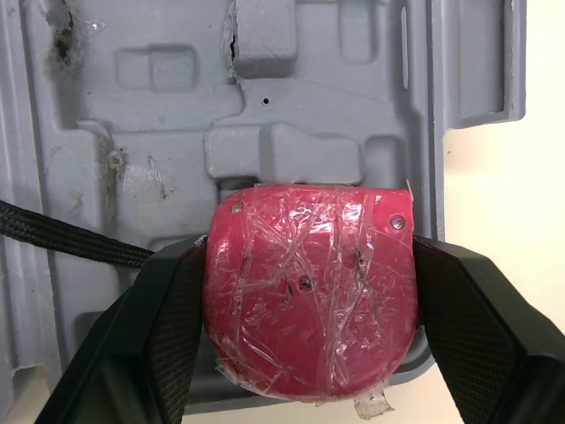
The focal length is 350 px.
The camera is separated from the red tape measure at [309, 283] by 8.7cm.
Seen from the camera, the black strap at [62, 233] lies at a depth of 9.2cm.
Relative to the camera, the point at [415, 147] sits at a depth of 11.1cm.
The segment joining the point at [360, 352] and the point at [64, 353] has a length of 8.2cm.
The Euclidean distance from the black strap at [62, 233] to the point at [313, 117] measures 8.1cm.
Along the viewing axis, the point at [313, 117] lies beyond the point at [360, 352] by 2.7cm.
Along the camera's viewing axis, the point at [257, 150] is 10.5cm out.
